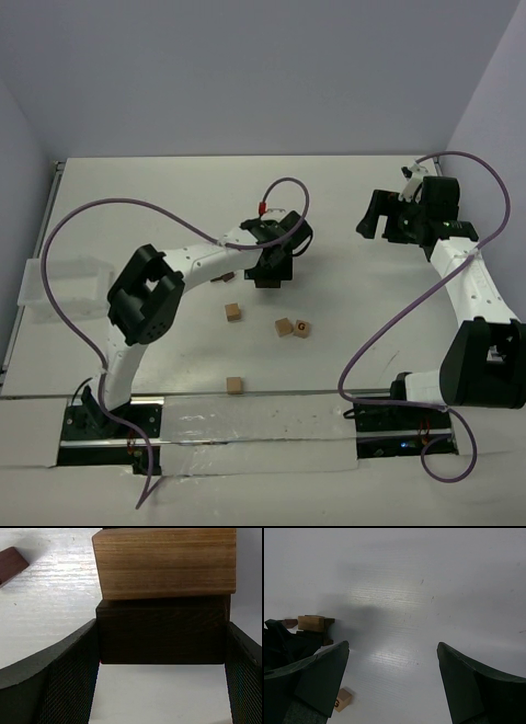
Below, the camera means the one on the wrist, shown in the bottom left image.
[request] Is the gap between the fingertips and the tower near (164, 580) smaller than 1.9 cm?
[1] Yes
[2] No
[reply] 2
